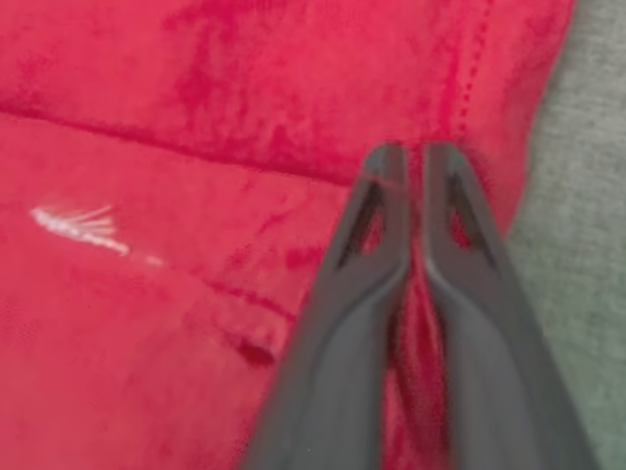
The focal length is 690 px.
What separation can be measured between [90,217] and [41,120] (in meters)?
0.02

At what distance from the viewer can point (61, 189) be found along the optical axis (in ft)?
0.44

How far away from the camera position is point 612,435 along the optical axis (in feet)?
0.35

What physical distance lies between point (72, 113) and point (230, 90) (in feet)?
0.11

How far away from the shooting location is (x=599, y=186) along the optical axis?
0.351ft

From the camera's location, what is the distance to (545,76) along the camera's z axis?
10.7cm

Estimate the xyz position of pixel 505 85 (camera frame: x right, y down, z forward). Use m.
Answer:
(0.031, -0.024, 0.106)

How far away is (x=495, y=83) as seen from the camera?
106mm

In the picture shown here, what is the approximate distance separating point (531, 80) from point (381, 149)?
28mm

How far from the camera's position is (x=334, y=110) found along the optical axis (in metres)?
0.12

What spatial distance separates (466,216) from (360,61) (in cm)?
4.0

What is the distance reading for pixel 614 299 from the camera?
0.350ft

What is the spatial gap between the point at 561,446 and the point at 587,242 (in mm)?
54

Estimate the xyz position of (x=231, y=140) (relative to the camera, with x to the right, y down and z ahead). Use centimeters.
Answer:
(-1.4, -1.7, 12.4)

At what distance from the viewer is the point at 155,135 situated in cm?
13.0

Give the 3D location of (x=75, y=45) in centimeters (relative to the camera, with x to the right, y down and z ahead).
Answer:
(-4.6, -3.7, 13.7)

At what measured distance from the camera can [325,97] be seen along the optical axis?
0.385 feet

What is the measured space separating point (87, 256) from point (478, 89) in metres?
0.08
